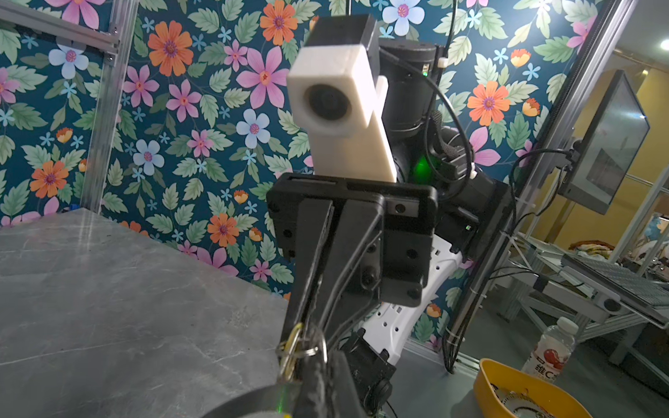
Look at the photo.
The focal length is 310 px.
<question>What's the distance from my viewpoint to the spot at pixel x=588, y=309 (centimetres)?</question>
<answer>Estimated at 64.5 centimetres.</answer>
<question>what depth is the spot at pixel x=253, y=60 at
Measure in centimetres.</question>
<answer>It's 70.2 centimetres away.</answer>
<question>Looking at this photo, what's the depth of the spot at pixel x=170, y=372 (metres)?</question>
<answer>Looks like 0.485 metres.</answer>
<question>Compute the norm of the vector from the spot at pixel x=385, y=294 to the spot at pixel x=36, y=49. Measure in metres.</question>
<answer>0.795 metres</answer>
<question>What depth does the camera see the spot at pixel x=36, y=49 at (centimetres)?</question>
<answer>It's about 57.0 centimetres away.</answer>
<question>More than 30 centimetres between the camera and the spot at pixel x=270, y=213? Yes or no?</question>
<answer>No</answer>
